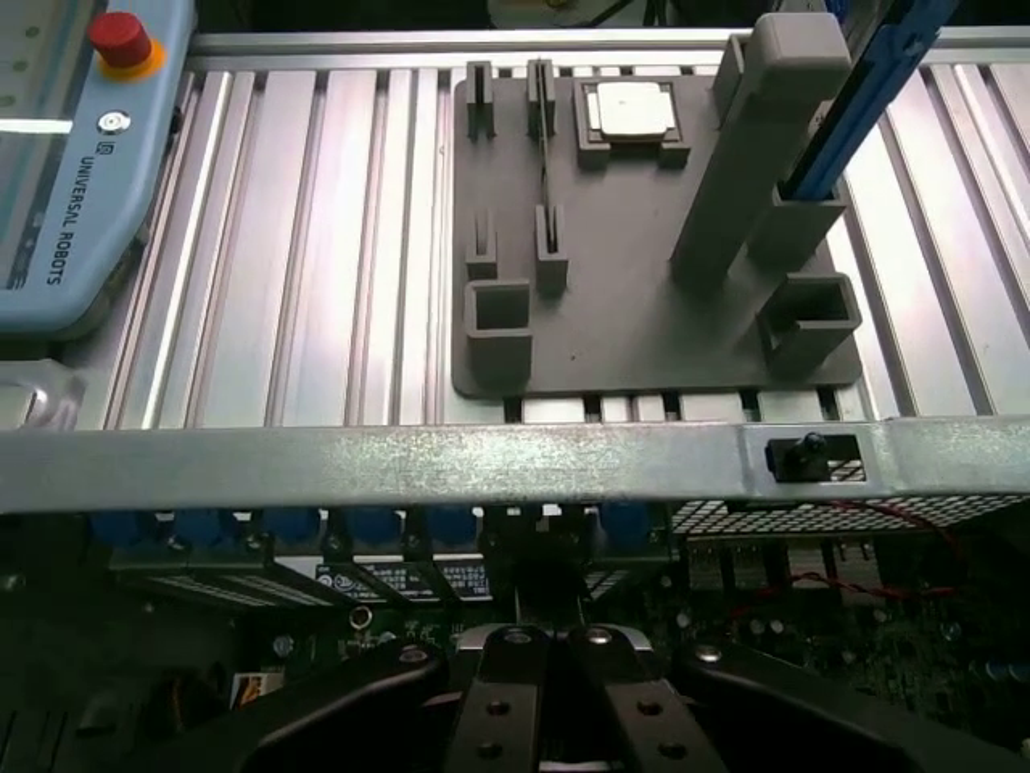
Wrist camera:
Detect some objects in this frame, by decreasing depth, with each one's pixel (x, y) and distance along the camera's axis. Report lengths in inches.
1. white square chip: [626, 110]; 14.5 in
2. green circuit board: [959, 659]; 9.8 in
3. blue plastic clamp: [626, 525]; 6.0 in
4. blue plastic clamp: [290, 525]; 6.0 in
5. blue plastic clamp: [449, 525]; 6.0 in
6. blue plastic clamp: [200, 527]; 6.0 in
7. blue plastic clamp: [366, 525]; 6.0 in
8. blue plastic clamp: [123, 529]; 6.0 in
9. black plastic latch: [807, 459]; 4.9 in

